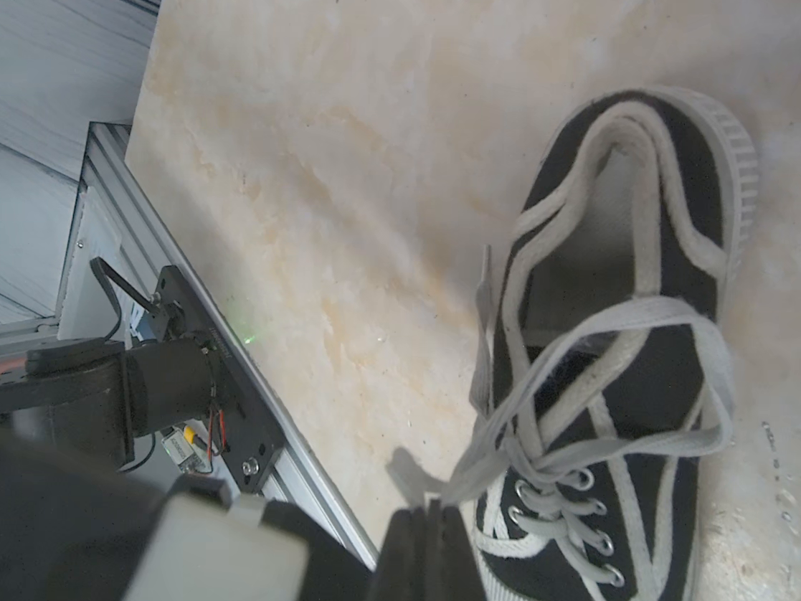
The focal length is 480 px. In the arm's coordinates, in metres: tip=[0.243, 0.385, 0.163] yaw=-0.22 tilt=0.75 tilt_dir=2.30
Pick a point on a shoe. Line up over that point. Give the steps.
Shoe: at (604, 363)
Going straight down, the gripper lands at: (564, 406)
Offset right in the picture: about 0.013 m
Offset up in the picture: about 0.015 m
Picture right, in the arm's axes = (cos(yaw), sin(yaw)) = (cos(-0.22), sin(-0.22)) = (0.976, -0.218)
Picture up, in the arm's axes = (-sin(yaw), cos(yaw)) = (0.218, 0.976)
Move = offset right * picture right + offset up * picture up = 0.013 * (0.976, -0.218) + 0.015 * (0.218, 0.976) = (0.016, 0.012) m
Goal = tip + move = (0.243, 0.385) + (0.016, 0.012) = (0.259, 0.397) m
Distance to move = sqrt(0.016^2 + 0.012^2) = 0.02000 m
Lined up before the move (within 0.02 m)? 0.02000 >= 0.02, so no
